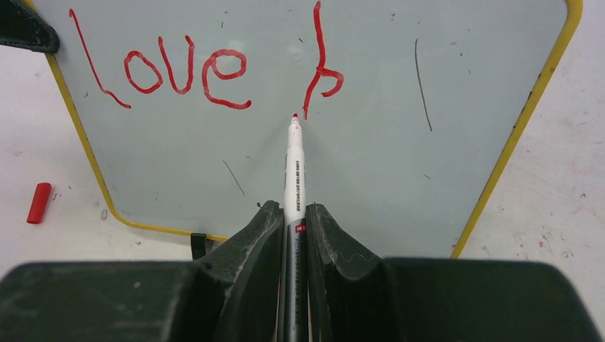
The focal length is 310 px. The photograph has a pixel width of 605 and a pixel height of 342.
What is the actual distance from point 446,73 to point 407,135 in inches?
1.64

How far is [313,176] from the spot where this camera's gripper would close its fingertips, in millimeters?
79

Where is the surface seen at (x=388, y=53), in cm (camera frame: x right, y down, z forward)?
(4.8, -6.4, 16.8)

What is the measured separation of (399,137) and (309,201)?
0.271ft

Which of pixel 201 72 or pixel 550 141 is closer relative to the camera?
pixel 201 72

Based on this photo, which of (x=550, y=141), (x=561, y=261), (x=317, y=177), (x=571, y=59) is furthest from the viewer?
(x=571, y=59)

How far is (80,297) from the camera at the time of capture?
30mm

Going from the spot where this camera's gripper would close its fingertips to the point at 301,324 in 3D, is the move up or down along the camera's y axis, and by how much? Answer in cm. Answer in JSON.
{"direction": "down", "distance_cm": 2.9}

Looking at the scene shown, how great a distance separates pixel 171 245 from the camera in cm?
29.7

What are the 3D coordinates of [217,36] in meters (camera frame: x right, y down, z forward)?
(-0.048, -0.078, 0.178)

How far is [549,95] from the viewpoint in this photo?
14.08 inches

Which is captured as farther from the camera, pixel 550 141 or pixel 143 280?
pixel 550 141

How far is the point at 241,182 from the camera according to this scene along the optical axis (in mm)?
238

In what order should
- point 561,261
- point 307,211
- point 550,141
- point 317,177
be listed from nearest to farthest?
point 307,211 < point 317,177 < point 561,261 < point 550,141

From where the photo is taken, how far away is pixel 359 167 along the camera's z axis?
8.44 inches

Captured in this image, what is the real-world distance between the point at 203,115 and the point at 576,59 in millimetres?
454

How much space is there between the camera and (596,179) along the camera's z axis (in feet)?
1.016

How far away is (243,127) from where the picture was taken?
0.691 feet

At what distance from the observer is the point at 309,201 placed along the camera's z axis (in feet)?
0.782

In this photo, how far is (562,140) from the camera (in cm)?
33.1

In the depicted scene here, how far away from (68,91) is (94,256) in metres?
0.166

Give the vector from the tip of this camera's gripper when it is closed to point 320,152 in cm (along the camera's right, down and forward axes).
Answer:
(1.7, -3.1, 6.4)

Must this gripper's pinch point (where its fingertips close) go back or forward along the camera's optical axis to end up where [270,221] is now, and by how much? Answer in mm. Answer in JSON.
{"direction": "back", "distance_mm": 37}

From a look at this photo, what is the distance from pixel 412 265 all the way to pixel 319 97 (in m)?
0.168

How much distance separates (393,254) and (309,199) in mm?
86

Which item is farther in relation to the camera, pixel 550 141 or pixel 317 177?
pixel 550 141

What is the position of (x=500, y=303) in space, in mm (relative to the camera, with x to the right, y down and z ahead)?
(19, 13, 30)
